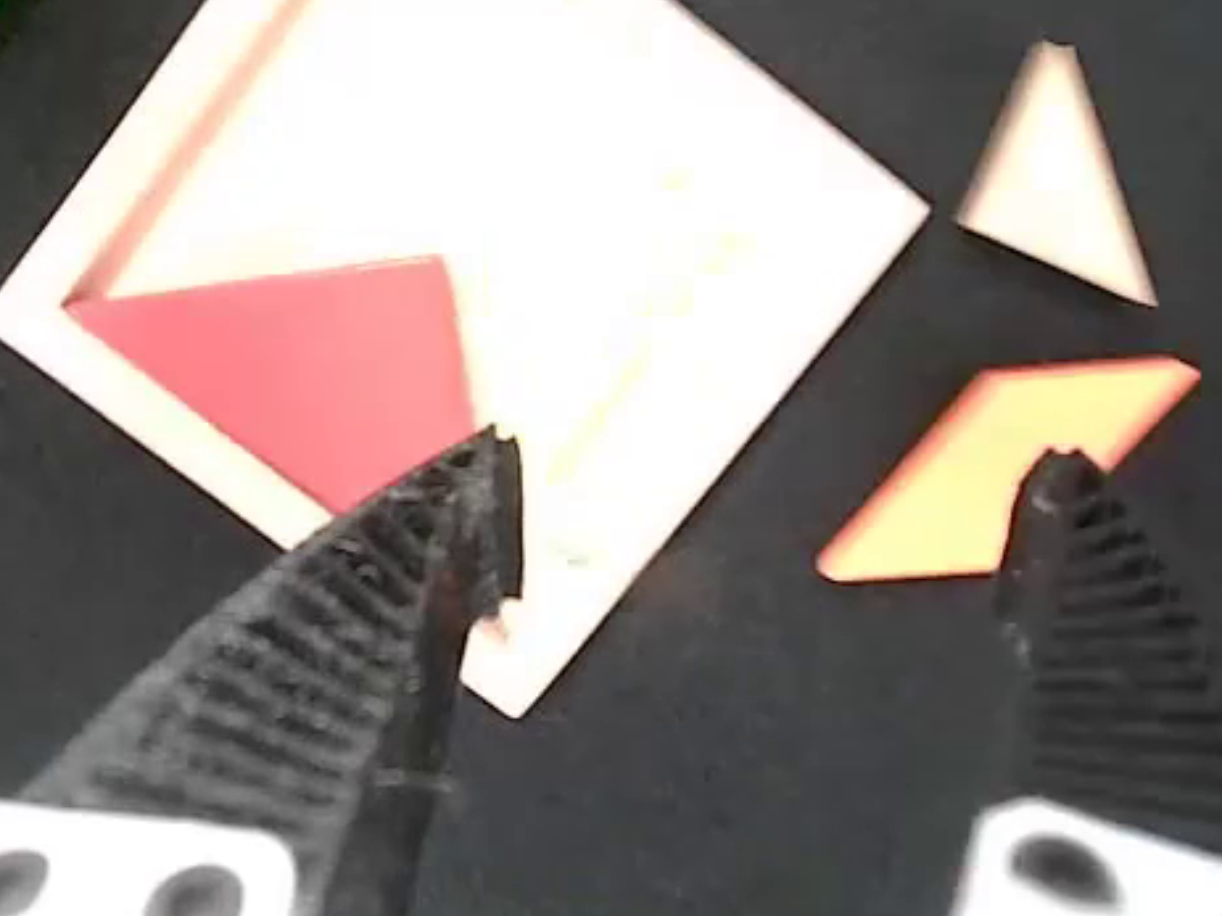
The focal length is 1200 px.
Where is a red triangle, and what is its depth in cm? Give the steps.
Location: (294, 368)
Endpoints: (261, 278), (284, 478)
Size in pixels = √((284 - 261)² + (478 - 278)²) = 201 px
Actual size ≈ 3.8 cm
Depth = focal length × actual size / size in pixels = 1200 × 3.8 / 201 = 22.7 cm
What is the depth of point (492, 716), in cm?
23.6
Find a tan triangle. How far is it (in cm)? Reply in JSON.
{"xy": [1057, 178], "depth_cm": 22.2}
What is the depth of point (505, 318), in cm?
22.3
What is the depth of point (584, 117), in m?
0.219
